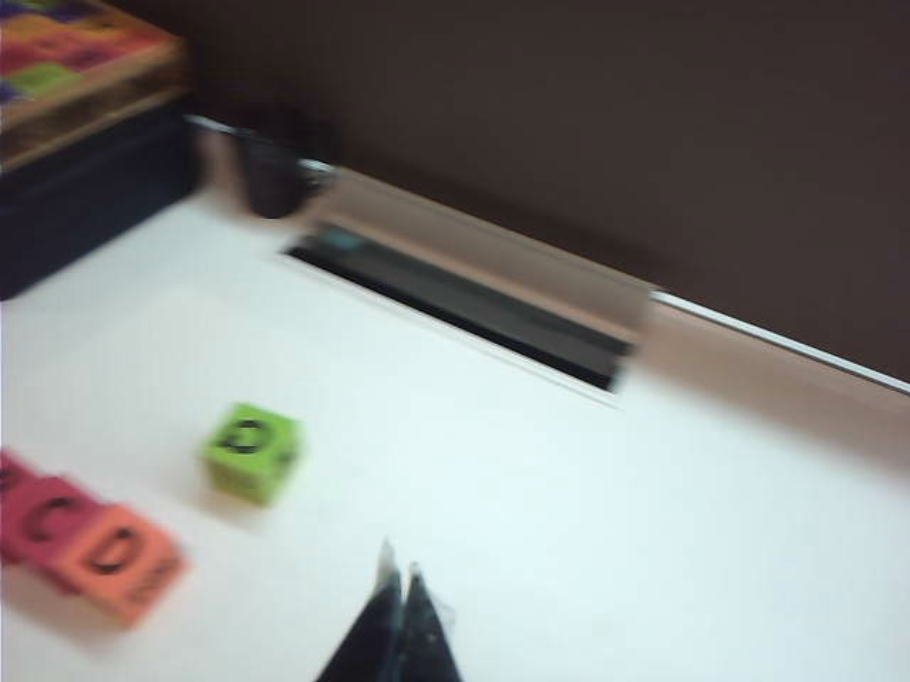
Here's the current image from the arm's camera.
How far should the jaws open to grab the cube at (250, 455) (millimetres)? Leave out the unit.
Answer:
62
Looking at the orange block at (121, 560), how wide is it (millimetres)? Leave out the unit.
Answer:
64
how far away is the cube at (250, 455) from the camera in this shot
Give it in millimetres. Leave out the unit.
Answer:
465
